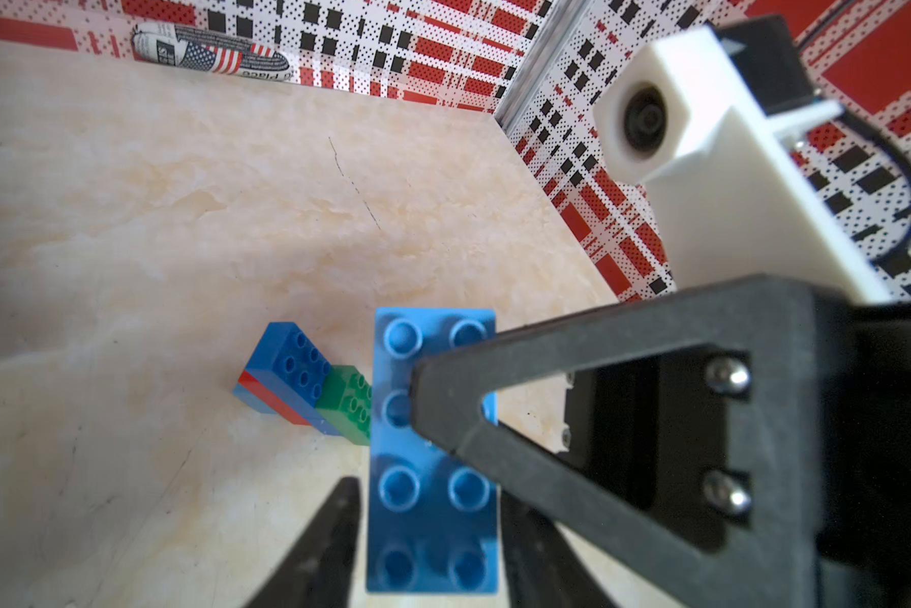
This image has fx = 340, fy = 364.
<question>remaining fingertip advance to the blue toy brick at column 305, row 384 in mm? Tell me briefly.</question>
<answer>110 mm along the approach axis.</answer>
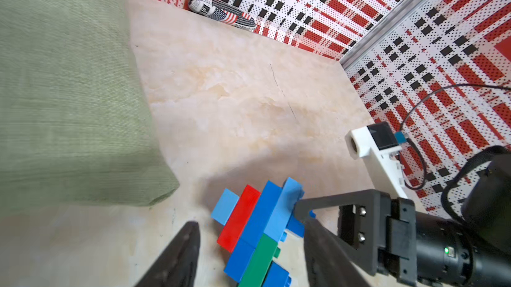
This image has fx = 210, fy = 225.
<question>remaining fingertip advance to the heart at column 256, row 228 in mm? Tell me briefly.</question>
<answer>80 mm along the approach axis.</answer>
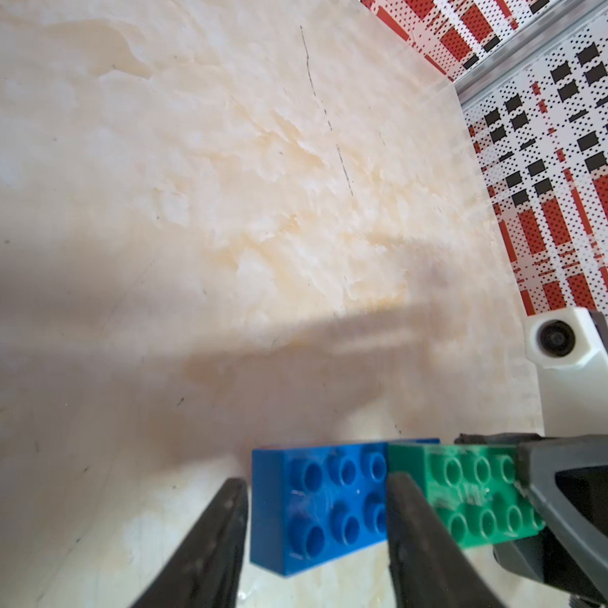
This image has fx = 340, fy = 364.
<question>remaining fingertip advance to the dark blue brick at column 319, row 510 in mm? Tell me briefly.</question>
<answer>6 mm along the approach axis.</answer>
